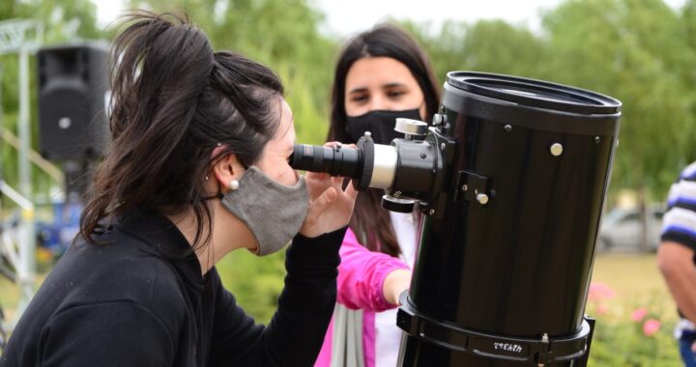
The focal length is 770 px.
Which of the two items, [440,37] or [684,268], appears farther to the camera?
[440,37]

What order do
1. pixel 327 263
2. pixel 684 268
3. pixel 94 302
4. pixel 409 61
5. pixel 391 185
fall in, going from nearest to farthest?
1. pixel 94 302
2. pixel 391 185
3. pixel 327 263
4. pixel 409 61
5. pixel 684 268

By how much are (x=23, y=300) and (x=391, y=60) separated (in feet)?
18.4

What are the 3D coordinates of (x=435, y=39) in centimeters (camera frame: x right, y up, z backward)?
(290, 480, -2561)

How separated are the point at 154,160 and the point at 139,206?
93 millimetres

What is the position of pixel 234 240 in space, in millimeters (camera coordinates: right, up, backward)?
(-213, -108, -1449)

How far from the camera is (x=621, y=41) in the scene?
20641 mm

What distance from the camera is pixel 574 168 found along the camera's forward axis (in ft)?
4.00

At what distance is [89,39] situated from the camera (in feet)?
47.3

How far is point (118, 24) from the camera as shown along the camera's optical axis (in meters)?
1.56

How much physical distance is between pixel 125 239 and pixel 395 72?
1.06 meters

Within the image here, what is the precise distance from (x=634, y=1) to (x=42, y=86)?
1807 centimetres

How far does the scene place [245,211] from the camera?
1404mm

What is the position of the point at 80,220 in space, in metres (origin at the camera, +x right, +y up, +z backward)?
(-0.49, -0.07, -1.42)

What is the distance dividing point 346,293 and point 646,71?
19.3 meters

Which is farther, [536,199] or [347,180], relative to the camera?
[347,180]

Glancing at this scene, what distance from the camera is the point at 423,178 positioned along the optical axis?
132 cm

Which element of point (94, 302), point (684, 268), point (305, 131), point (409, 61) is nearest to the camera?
point (94, 302)

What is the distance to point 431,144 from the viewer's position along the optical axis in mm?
1345

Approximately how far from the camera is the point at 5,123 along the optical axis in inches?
531

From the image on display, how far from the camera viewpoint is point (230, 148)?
4.45 ft

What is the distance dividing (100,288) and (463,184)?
59 cm

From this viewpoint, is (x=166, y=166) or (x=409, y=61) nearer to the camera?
(x=166, y=166)
